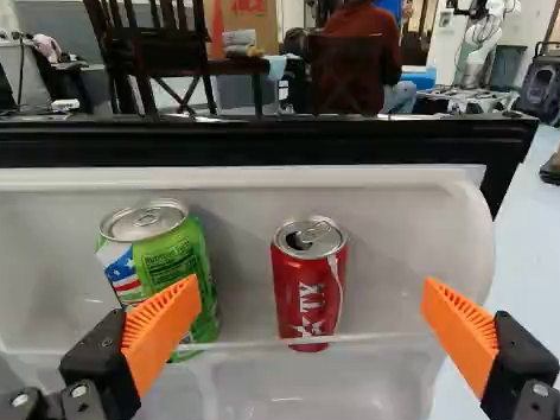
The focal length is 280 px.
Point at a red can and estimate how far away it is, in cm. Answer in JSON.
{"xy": [309, 246], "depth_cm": 19.8}
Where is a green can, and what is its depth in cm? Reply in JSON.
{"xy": [151, 243], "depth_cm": 16.9}
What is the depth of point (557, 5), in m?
5.316
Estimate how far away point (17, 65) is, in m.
1.232
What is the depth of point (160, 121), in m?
0.191
